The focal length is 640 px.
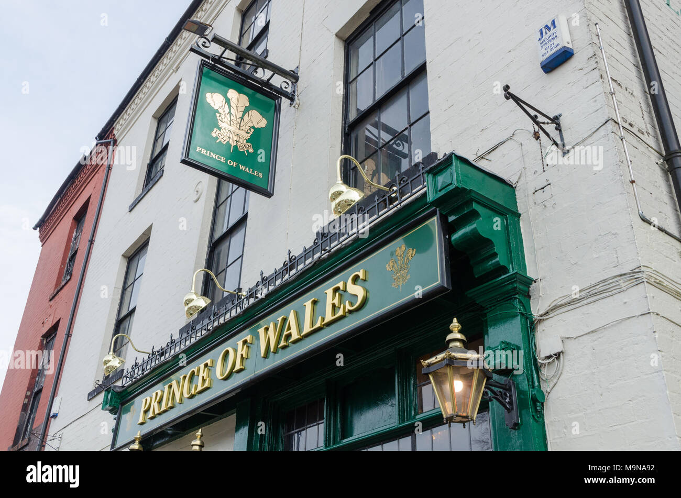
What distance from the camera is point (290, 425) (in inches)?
293

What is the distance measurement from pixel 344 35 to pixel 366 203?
12.9ft

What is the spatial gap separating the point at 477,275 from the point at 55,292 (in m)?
15.2

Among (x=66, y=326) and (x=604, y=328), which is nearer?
(x=604, y=328)

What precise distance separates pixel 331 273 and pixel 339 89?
3.61 meters

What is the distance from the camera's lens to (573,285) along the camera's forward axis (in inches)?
185

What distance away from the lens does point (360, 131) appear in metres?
8.34

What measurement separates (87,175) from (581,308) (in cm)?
1700

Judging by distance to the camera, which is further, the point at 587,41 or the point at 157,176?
the point at 157,176

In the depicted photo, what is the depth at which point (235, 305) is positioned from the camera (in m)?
7.63

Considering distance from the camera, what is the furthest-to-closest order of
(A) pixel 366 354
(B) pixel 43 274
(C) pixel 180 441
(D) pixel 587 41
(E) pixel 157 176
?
(B) pixel 43 274, (E) pixel 157 176, (C) pixel 180 441, (A) pixel 366 354, (D) pixel 587 41

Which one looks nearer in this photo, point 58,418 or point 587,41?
point 587,41

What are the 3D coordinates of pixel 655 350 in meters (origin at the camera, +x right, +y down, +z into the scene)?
(2.02, 0.65, 4.08)

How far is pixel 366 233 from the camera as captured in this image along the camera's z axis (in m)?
5.82

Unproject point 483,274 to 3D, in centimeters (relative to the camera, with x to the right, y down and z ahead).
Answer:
(115, 21, 511)

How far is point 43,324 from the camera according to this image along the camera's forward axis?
57.5ft

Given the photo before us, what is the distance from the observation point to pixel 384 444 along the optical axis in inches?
234

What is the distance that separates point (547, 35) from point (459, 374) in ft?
10.4

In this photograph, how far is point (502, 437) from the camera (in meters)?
4.62

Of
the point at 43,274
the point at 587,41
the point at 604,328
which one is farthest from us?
the point at 43,274

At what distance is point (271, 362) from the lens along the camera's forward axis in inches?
262

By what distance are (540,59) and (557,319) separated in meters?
2.39

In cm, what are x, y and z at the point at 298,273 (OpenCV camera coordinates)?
(-43, 25, 657)
